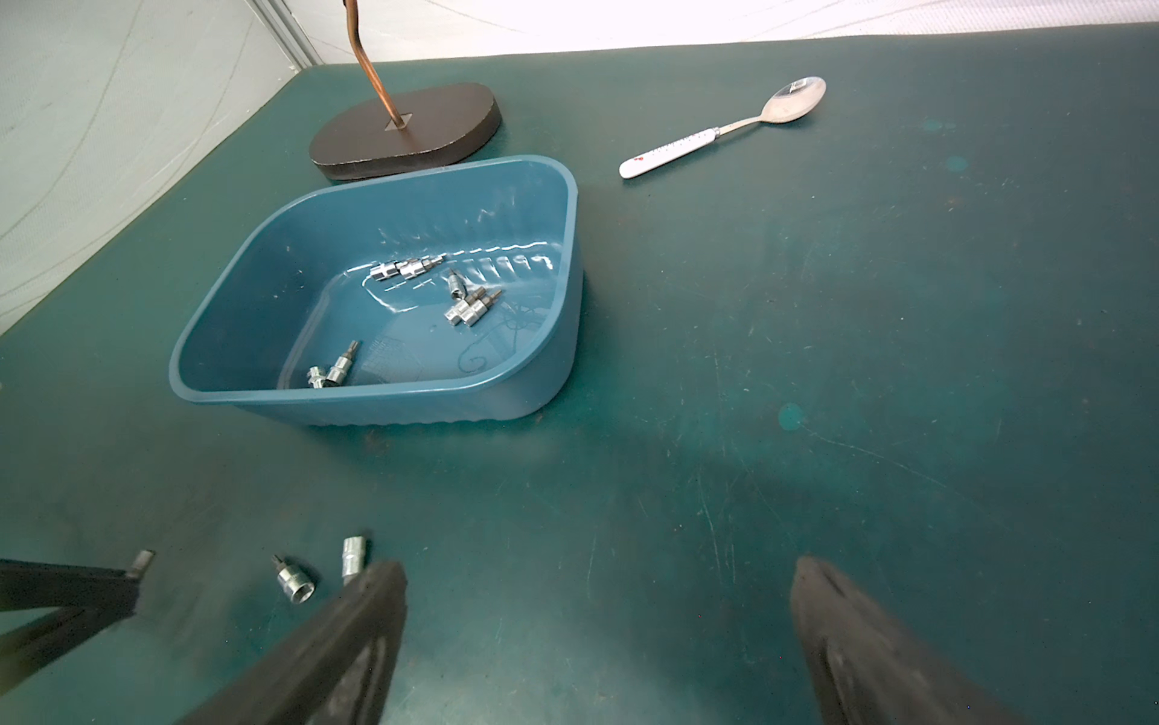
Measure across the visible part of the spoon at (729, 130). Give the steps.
Actual size ≈ 18.6 cm
Opposite edges: (630, 178), (825, 86)
Apparent size = √((825 - 630)² + (178 - 86)²) = 216 px
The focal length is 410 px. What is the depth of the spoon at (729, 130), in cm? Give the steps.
Distance from the camera = focal length × actual size / apparent size = 410 × 18.6 / 216 = 35.3 cm
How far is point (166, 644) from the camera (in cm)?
22.3
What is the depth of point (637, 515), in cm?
21.3
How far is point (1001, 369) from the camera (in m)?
0.217
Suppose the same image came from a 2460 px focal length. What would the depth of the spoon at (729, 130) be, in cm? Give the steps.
Distance from the camera = focal length × actual size / apparent size = 2460 × 18.6 / 216 = 211.8 cm
